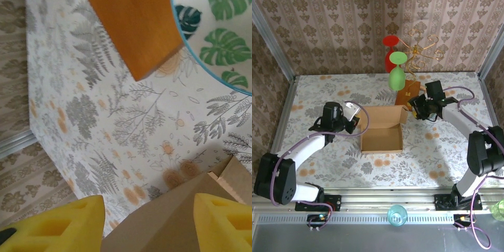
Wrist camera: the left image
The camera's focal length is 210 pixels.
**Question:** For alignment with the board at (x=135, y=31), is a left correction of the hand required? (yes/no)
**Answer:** Yes

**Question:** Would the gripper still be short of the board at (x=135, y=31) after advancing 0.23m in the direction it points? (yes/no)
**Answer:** No

